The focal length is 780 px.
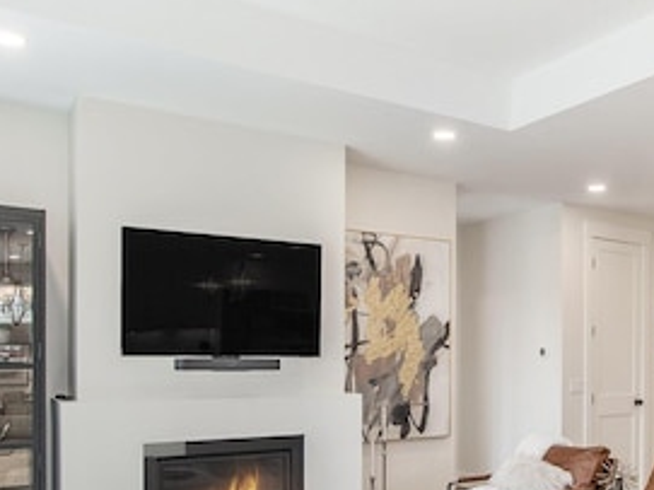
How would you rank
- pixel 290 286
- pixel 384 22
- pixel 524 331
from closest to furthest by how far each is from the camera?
1. pixel 384 22
2. pixel 290 286
3. pixel 524 331

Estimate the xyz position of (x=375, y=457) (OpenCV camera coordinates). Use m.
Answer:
(0.35, 1.52, 5.44)

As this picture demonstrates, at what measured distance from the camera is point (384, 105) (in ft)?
13.7

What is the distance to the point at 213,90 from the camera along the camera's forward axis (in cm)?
412

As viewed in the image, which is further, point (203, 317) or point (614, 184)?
point (614, 184)

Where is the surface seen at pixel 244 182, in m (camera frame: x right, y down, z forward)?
(-0.45, -0.35, 4.69)

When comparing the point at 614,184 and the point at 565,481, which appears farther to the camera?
the point at 614,184

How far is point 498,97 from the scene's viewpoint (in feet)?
14.7

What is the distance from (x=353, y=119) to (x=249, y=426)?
1812 millimetres

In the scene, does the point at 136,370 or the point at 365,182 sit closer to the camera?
the point at 136,370

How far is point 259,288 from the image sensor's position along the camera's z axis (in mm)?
4580

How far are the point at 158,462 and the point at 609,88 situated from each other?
2970 millimetres

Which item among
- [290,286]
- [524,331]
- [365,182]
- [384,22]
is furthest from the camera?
[524,331]

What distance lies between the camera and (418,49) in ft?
13.7

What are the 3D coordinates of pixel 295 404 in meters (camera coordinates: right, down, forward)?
(-0.17, 0.94, 4.56)

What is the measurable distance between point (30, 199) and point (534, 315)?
4.00 m

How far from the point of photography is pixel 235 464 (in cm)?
435

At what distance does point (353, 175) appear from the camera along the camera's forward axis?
5.52 meters

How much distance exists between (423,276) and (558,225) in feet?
4.95

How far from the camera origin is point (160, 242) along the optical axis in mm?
4350

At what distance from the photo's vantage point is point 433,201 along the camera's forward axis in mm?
5783

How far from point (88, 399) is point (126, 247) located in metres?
0.80

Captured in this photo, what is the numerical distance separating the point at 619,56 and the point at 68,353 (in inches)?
131
